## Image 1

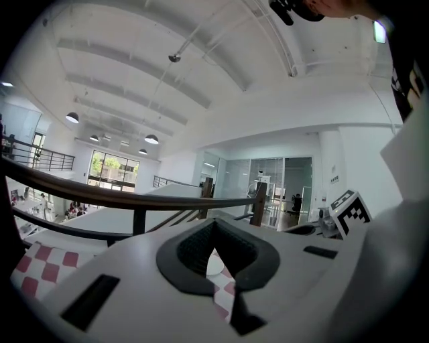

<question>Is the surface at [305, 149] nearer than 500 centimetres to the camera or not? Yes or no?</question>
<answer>yes</answer>
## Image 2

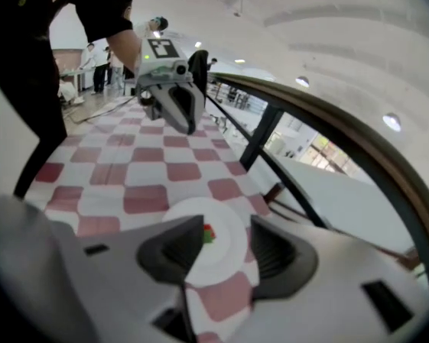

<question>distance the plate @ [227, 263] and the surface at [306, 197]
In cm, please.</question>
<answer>about 28 centimetres</answer>
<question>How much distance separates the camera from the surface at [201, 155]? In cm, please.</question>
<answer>about 39 centimetres</answer>
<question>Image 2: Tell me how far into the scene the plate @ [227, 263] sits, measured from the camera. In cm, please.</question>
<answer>about 18 centimetres</answer>
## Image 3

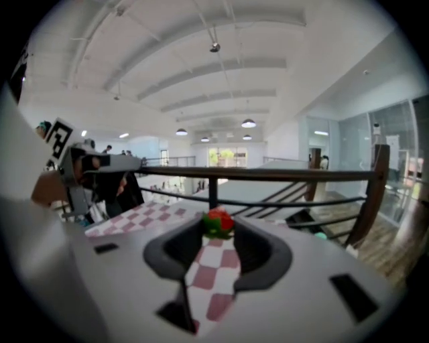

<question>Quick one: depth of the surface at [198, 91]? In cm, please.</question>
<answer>about 370 centimetres</answer>
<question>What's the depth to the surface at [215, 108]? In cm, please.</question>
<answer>about 506 centimetres</answer>
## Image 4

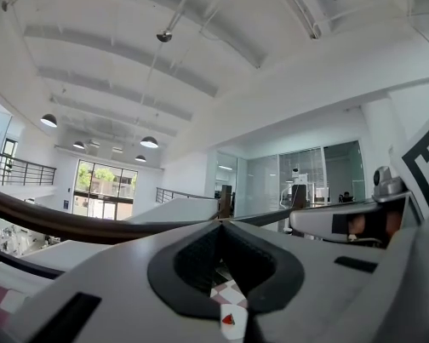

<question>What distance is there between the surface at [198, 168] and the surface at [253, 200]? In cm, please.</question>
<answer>about 214 centimetres</answer>
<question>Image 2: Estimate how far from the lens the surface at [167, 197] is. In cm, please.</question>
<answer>about 25 centimetres</answer>
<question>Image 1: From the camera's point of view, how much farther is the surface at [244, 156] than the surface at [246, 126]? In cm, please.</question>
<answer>about 219 centimetres</answer>
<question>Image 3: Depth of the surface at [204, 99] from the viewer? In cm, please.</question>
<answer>about 420 centimetres</answer>
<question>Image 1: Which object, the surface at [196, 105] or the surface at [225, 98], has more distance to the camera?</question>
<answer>the surface at [196, 105]</answer>
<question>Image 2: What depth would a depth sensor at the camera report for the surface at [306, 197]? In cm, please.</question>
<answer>about 28 centimetres</answer>
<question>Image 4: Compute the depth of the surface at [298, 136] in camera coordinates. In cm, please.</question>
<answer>about 292 centimetres</answer>
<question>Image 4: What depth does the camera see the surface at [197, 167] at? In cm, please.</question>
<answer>about 408 centimetres</answer>
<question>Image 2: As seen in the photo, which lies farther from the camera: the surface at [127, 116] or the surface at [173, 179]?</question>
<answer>the surface at [127, 116]</answer>
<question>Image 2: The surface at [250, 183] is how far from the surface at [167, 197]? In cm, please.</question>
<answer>about 25 centimetres</answer>
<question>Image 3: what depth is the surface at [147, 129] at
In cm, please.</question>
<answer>about 482 centimetres</answer>
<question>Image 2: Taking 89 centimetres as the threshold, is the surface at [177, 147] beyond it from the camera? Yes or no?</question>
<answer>no</answer>
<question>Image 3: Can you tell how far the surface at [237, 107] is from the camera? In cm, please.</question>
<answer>about 488 centimetres</answer>
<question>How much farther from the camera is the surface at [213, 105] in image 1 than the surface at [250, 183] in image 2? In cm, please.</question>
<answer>282 centimetres</answer>
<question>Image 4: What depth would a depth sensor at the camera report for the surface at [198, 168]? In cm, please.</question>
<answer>about 398 centimetres</answer>
